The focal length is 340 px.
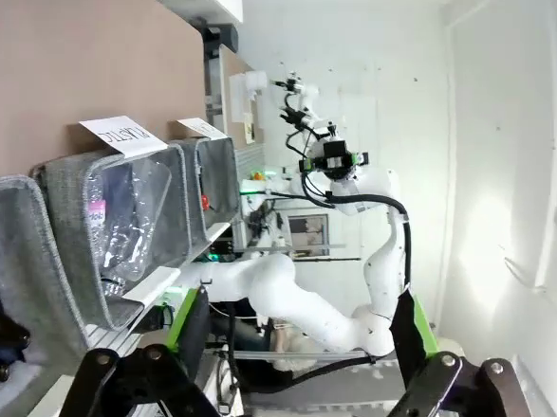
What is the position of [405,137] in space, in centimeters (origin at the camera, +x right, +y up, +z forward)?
(125.1, 70.0, 318.9)

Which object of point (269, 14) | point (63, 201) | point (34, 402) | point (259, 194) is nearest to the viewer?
point (34, 402)

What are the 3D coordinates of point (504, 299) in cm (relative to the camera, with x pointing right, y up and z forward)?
(171.6, -67.8, 215.6)

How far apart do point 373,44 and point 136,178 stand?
10.312ft

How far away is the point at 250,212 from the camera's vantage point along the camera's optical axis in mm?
2059

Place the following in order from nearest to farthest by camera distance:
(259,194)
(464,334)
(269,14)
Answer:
(259,194) → (464,334) → (269,14)

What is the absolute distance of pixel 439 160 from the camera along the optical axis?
316.3 centimetres

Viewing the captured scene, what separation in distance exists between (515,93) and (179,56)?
7.383 ft

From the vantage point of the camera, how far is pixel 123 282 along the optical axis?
47.8 cm

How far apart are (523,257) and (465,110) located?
1479 mm

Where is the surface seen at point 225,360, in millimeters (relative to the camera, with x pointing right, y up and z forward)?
(-193, -554, 1160)

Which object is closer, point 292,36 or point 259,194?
point 259,194

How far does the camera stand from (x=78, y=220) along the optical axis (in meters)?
0.342

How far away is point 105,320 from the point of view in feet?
1.219

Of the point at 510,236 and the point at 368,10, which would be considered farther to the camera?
the point at 368,10

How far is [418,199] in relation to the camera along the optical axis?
10.808 ft

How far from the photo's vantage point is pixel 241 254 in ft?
6.833

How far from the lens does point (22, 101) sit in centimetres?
32.9

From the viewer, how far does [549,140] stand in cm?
160.4

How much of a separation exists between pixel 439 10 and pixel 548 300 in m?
2.835

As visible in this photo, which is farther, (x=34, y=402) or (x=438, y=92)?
(x=438, y=92)

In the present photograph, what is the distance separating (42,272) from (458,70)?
3.422 meters

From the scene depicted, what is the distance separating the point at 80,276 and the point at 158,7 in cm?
63.7
